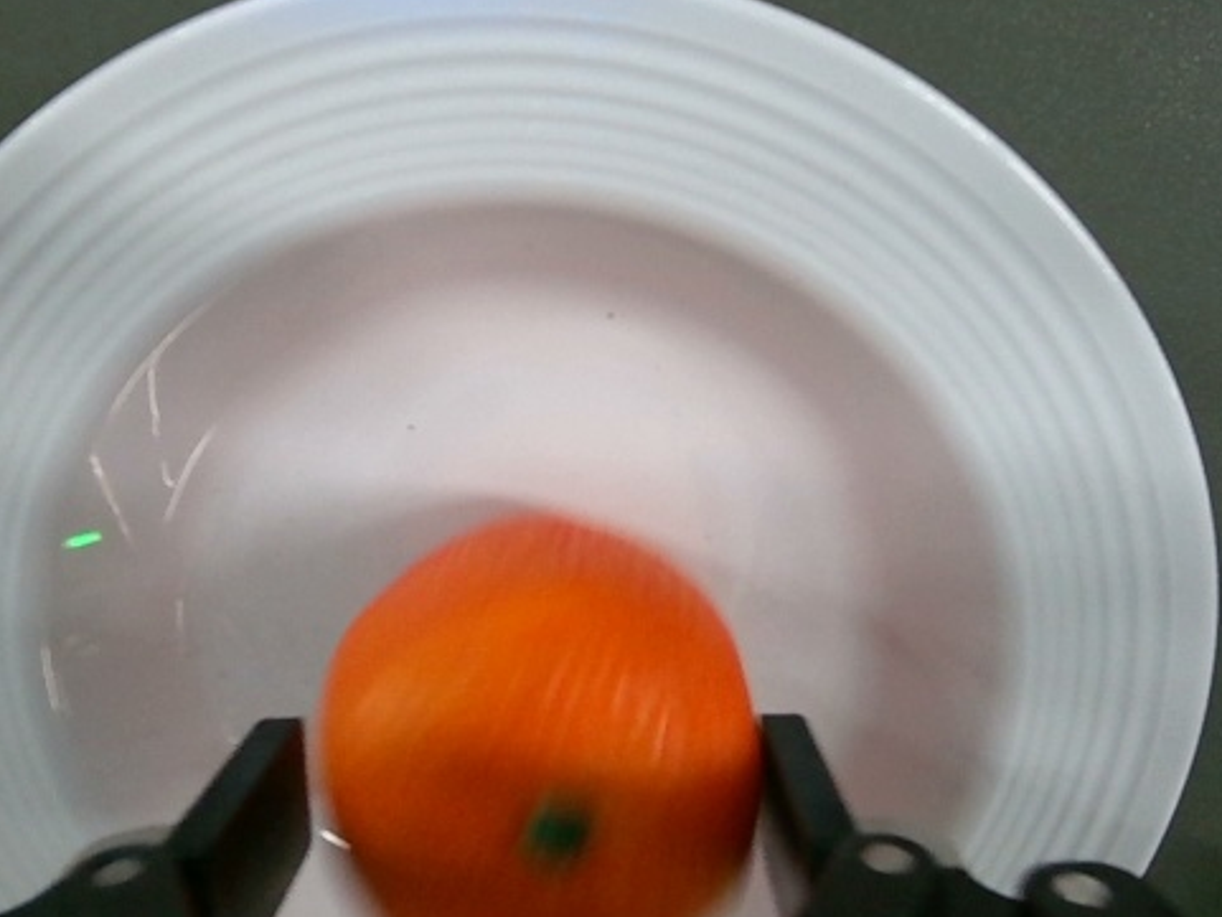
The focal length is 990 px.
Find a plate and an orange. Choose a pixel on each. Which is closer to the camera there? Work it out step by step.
Plate: pixel (395, 255), depth ≈ 15.4 cm
Orange: pixel (534, 750), depth ≈ 12.7 cm
Compare the depths: 12.7 < 15.4
Answer: orange
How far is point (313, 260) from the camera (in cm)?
15.2
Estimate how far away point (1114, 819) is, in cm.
15.9
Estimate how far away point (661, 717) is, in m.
0.13
